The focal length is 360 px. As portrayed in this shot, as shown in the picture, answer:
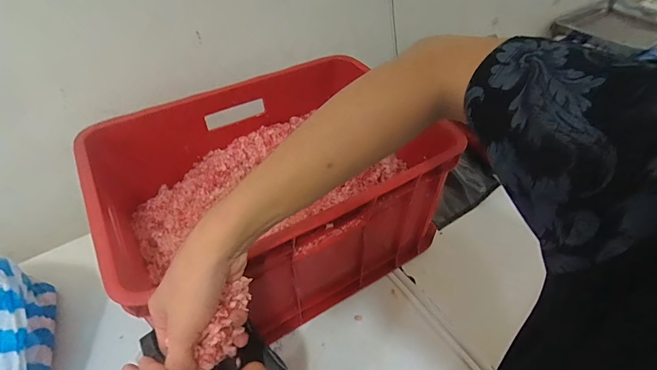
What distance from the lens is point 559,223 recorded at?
0.984 feet

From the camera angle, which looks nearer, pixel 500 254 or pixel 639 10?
pixel 500 254

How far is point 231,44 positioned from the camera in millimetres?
987

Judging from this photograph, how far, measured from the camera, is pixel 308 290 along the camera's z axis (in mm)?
562

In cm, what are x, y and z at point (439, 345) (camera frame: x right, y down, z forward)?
(18.2, 26.4, 59.5)

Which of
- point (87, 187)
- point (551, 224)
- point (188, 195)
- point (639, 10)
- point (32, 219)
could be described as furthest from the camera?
point (639, 10)

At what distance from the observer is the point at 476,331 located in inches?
23.61

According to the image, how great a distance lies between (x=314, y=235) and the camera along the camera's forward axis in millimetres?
462

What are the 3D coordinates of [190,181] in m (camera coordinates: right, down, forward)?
(-0.255, -0.007, 0.671)

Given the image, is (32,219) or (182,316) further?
(32,219)

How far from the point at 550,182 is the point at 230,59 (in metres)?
0.918

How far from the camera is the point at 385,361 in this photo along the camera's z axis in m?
0.581

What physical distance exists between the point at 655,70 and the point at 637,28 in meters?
1.506

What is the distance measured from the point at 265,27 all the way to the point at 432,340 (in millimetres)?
856

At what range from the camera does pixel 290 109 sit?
2.414 ft

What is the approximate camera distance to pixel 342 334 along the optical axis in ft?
1.973

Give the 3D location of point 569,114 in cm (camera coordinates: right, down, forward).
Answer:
(17.0, -5.0, 25.5)

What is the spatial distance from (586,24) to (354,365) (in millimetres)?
1423

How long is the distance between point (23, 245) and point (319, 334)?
662 millimetres

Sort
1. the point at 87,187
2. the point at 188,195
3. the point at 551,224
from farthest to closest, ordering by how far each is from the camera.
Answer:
the point at 188,195, the point at 87,187, the point at 551,224

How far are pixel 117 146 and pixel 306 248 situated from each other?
359 millimetres

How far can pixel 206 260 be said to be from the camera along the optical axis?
298mm

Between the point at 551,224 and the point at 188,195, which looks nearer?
the point at 551,224
